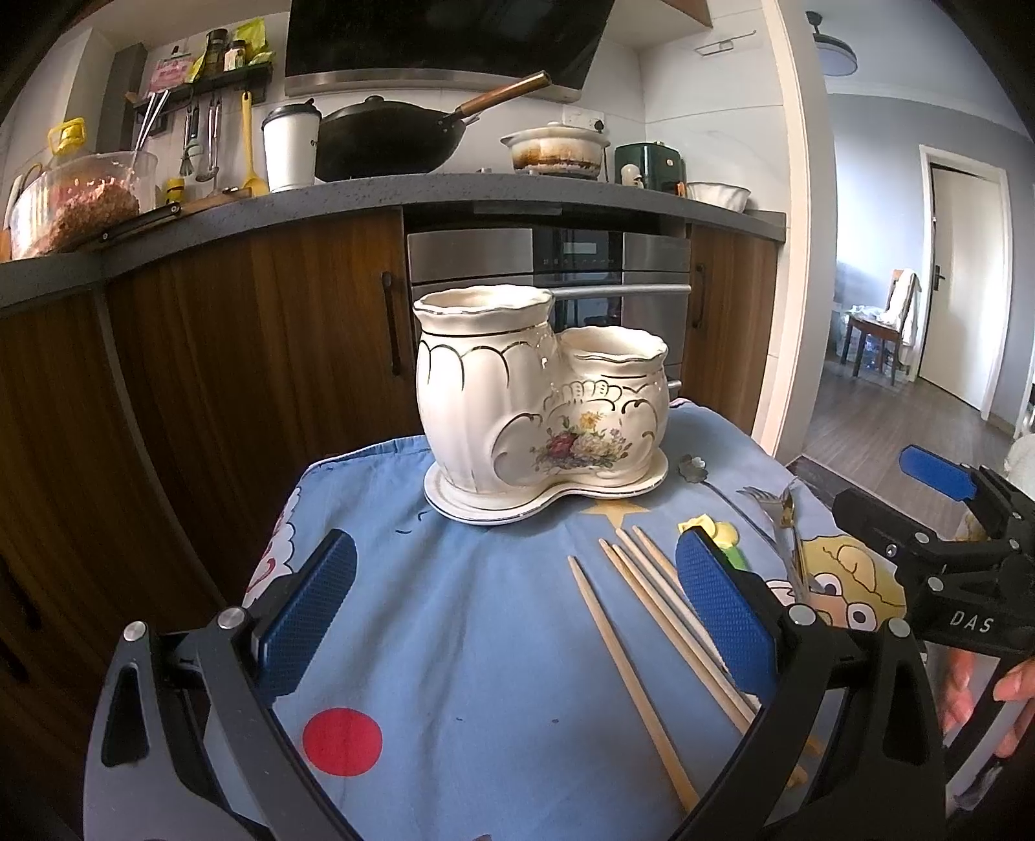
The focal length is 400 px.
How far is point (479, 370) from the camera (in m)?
0.210
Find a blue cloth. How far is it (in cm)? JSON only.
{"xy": [465, 640], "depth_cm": 18.6}
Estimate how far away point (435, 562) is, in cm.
23.7
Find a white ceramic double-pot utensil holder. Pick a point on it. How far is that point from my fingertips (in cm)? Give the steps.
Where the fingertips would meet: at (511, 528), depth ≈ 13.1 cm
White ceramic double-pot utensil holder: at (530, 416), depth ≈ 22.4 cm
Ahead = object depth - fingertip depth = 22.4 - 13.1 = 9.3 cm
Right of the fingertips ≈ 1.0 cm
Down from the fingertips ≈ -3.9 cm
Total distance = √(ahead² + right² + down²) = √(9.3² + 1.0² + (-3.9)²) = 10.1 cm
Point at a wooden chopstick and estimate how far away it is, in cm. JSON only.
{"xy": [620, 655], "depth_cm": 17.3}
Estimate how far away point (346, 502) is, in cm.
28.2
